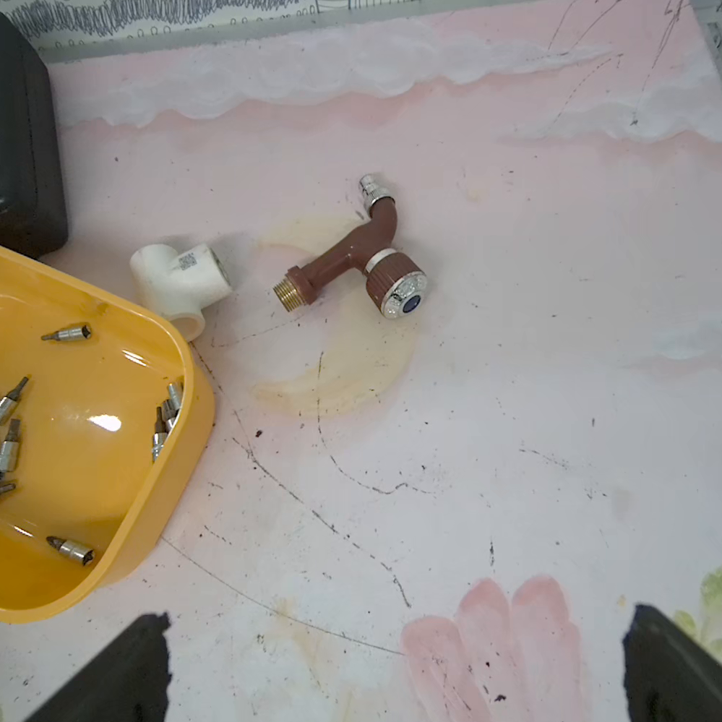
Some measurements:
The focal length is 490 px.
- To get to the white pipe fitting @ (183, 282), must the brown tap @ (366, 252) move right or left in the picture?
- left
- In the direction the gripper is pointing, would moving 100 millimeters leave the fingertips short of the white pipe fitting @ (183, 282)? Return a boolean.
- true
